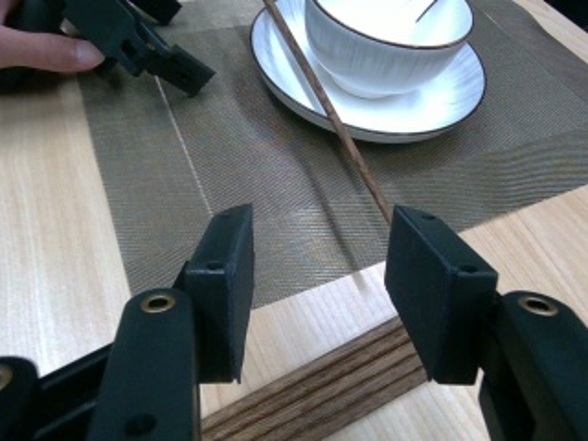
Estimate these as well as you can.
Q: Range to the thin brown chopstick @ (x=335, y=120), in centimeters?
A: 25.5 cm
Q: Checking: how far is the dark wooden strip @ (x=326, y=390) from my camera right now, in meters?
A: 0.190 m
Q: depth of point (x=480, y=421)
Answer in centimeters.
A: 19.7 cm
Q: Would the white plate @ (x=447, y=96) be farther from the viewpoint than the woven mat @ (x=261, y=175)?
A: yes
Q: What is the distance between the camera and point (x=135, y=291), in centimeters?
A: 20.8 cm
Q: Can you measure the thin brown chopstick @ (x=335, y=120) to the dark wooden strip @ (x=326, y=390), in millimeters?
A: 159 mm
